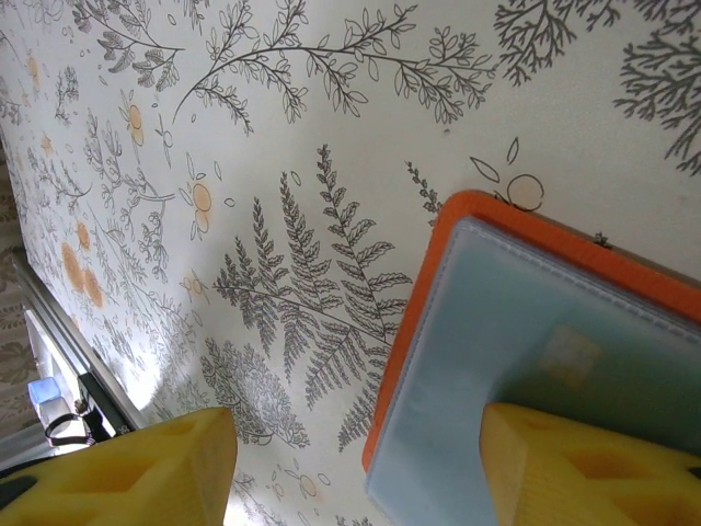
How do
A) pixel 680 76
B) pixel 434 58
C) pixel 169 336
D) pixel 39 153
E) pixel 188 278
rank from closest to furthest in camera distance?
pixel 680 76 → pixel 434 58 → pixel 188 278 → pixel 169 336 → pixel 39 153

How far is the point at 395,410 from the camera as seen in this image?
113 mm

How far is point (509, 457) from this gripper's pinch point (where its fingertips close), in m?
0.03

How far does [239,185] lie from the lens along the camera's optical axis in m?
0.15

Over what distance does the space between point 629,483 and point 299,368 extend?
11.0cm

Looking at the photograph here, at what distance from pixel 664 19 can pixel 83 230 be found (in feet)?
1.03

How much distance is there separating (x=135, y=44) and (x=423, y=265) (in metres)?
0.15

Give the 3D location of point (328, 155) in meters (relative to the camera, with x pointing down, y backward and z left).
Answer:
(-0.029, -0.117, 0.007)

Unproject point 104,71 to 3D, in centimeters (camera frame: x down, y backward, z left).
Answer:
(-8.9, -19.8, 11.7)

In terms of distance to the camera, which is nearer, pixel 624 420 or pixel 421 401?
pixel 624 420

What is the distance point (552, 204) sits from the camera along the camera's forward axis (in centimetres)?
8.1

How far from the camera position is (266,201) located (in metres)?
0.14

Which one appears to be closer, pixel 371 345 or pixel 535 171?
pixel 535 171

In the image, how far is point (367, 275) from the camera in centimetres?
11.9

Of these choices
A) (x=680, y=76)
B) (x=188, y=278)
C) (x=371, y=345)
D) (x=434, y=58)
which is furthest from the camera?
(x=188, y=278)

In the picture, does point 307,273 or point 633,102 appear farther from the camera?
point 307,273

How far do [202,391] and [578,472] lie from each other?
0.19 m

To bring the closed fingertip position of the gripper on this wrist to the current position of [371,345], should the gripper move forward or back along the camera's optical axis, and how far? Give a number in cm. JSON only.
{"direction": "forward", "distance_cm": 3.2}

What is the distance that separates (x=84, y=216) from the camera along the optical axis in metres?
0.27

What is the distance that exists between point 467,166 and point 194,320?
0.514ft

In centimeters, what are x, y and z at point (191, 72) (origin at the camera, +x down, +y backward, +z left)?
(-6.7, -15.1, 5.8)

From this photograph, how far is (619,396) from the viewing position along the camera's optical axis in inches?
2.94

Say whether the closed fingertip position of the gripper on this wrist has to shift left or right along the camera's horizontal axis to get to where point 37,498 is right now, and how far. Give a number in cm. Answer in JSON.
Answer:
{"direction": "left", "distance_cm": 4.5}

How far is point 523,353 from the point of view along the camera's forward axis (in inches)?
3.31

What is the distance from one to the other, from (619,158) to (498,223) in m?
0.02

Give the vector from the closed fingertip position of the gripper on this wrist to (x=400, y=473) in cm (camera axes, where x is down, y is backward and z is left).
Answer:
(2.3, -2.5, -1.2)

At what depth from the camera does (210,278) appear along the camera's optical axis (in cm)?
18.0
